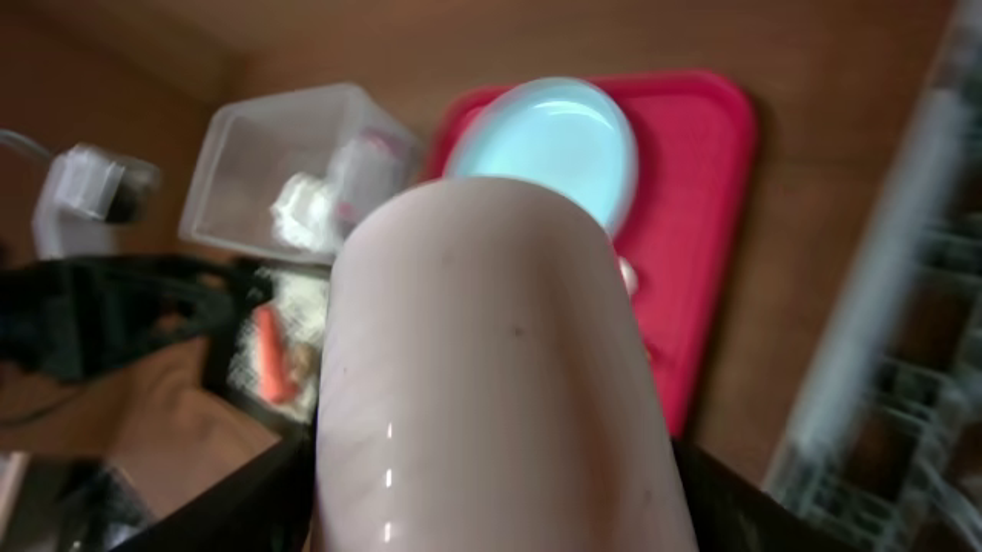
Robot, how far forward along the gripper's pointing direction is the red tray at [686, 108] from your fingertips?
320 mm from the fingertips.
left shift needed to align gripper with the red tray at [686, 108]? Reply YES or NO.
NO.
